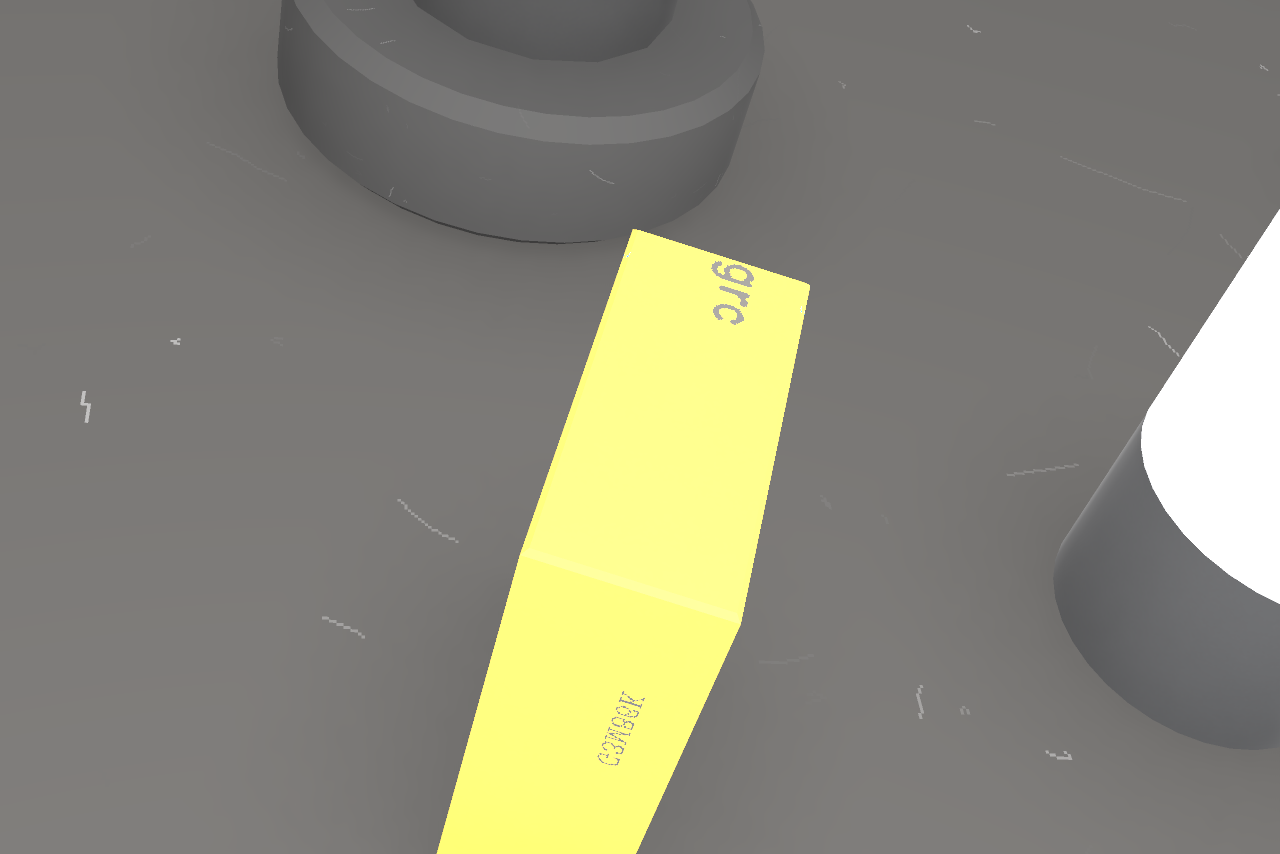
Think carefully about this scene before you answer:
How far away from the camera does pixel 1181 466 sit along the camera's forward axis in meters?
0.28

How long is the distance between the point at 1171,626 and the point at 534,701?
137 mm

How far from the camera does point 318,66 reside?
0.34 meters

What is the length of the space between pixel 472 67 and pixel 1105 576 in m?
0.16

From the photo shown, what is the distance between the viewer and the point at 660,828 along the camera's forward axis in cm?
26.5

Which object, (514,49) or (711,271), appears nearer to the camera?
(711,271)

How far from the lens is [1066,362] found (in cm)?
37.3

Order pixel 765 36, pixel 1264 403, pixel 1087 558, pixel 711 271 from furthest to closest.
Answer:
pixel 765 36 > pixel 1087 558 > pixel 1264 403 > pixel 711 271

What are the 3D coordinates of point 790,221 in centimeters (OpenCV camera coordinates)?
(3.6, -4.9, 38.5)

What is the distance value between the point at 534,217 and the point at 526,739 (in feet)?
0.52

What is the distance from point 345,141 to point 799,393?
0.11 m

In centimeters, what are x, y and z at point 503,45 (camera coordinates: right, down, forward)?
(-2.9, -8.1, 34.4)

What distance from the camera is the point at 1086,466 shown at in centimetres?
35.0

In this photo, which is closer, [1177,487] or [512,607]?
[512,607]

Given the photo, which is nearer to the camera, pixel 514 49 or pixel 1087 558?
pixel 1087 558

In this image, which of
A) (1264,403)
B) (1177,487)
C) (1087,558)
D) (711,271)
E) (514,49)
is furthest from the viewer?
(514,49)

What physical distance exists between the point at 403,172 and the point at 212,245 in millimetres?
43

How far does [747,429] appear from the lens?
0.693ft

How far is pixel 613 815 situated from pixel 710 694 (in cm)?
6.5

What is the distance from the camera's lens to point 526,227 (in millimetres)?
350

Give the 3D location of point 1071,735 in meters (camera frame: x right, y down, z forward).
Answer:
(0.080, 0.057, 0.298)

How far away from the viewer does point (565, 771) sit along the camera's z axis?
21.8 cm

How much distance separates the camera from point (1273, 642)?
282 mm
